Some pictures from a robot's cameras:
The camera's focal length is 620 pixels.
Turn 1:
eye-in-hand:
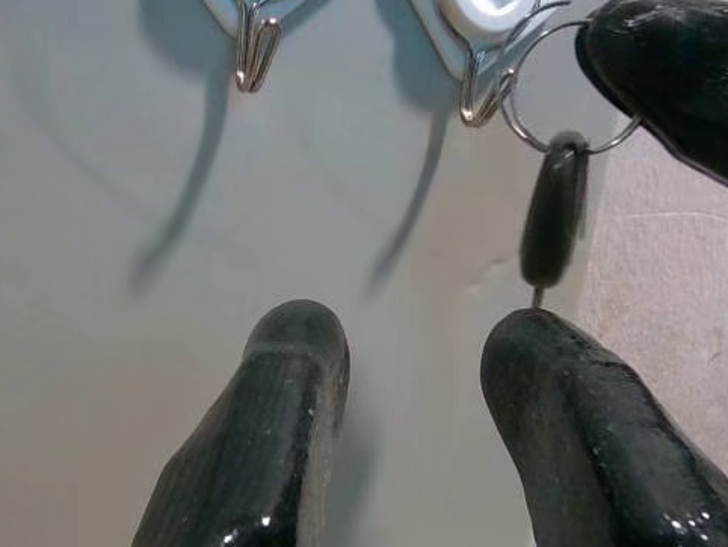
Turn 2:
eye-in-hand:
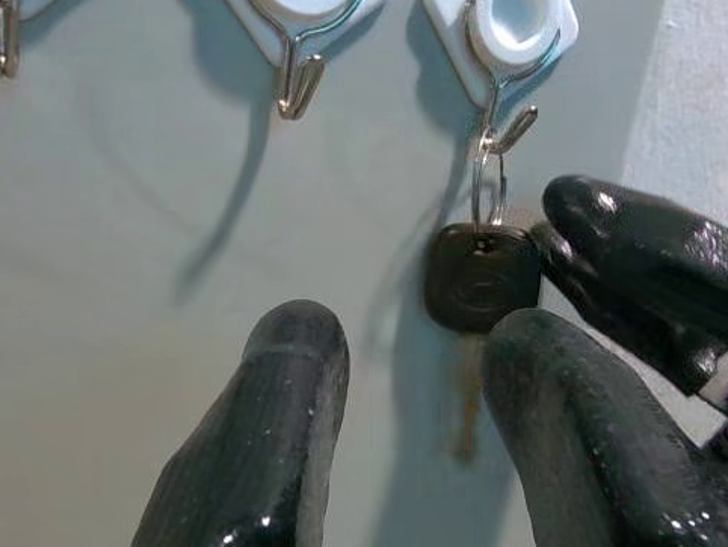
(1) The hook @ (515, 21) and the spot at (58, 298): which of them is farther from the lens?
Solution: The hook @ (515, 21)
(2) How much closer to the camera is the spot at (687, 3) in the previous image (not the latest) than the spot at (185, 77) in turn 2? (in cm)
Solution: 4.2 cm
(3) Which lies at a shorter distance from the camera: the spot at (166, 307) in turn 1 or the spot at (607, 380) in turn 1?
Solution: The spot at (607, 380) in turn 1
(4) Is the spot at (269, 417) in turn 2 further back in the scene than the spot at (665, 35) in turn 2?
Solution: No
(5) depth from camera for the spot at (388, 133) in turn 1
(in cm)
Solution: 17.2 cm
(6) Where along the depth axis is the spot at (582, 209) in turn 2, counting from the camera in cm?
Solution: 16.2 cm
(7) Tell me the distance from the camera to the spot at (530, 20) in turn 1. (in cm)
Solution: 17.5 cm
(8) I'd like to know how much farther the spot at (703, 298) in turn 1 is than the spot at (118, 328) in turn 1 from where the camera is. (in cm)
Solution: 12.4 cm
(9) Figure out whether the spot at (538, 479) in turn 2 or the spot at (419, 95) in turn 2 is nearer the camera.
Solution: The spot at (538, 479) in turn 2
